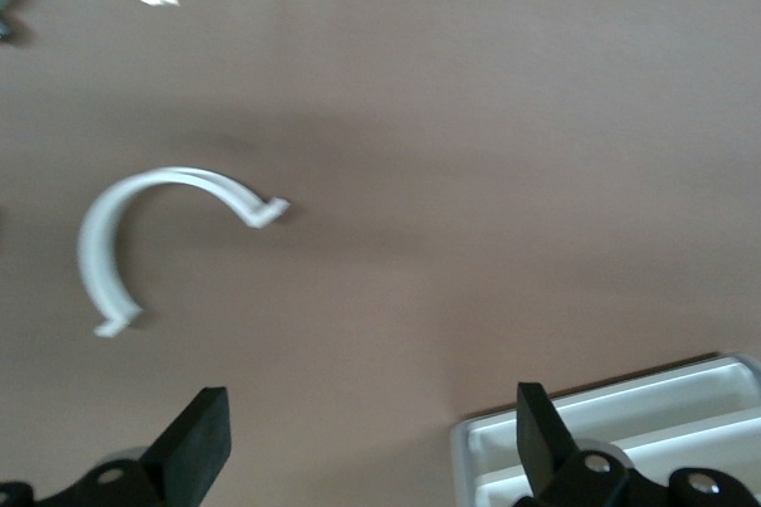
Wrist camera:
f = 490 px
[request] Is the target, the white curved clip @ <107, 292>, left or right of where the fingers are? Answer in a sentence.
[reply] The white curved clip @ <107, 292> is positioned to the gripper's left.
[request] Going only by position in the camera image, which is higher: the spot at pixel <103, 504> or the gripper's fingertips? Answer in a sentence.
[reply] In the camera image, the gripper's fingertips appear higher than the spot at pixel <103, 504>.
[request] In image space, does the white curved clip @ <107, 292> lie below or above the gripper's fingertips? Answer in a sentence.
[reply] The white curved clip @ <107, 292> appears above the gripper's fingertips in the 2D image.
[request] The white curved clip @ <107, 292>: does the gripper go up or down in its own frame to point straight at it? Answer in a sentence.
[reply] For pointing at the white curved clip @ <107, 292>, the required vertical shift in the gripper's own frame is down.
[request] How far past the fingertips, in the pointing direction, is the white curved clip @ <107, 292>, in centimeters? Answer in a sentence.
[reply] In the gripper's forward direction, the gap from the tips to the white curved clip @ <107, 292> measures 24.8 cm.
